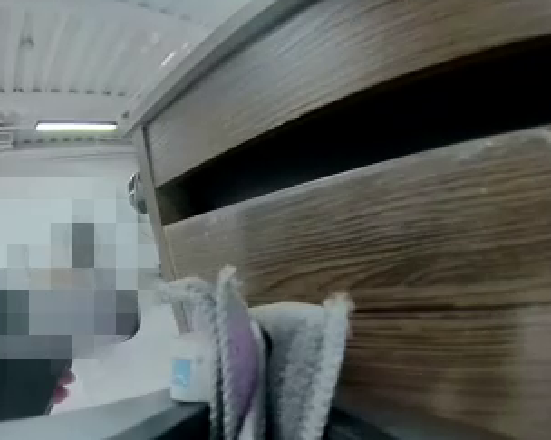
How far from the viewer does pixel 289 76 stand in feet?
0.398

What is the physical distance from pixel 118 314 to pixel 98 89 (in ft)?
13.716

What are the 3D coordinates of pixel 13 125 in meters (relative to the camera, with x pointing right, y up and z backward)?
(-3.629, 1.431, -2.819)

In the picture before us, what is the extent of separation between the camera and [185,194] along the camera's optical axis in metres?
0.192

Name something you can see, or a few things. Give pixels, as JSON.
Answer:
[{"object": "folded lilac-and-grey cloth", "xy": [294, 363]}]

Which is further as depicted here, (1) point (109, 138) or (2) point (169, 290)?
(1) point (109, 138)

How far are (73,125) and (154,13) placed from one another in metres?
1.940

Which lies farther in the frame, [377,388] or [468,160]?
[377,388]

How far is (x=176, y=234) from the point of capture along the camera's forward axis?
19.2 centimetres

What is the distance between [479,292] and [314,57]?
11.7 centimetres

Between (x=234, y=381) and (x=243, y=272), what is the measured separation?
0.285 feet

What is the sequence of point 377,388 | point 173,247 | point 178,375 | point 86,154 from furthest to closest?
1. point 86,154
2. point 173,247
3. point 377,388
4. point 178,375

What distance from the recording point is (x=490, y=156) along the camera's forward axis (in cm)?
8.3

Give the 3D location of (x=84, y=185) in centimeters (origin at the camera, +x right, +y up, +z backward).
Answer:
(-318.4, 63.6, -397.6)

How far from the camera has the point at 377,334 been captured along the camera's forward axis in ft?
0.376

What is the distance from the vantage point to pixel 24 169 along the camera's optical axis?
3.373 metres

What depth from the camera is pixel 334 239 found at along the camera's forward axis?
0.401ft

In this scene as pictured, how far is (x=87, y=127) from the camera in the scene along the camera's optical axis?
3.292m
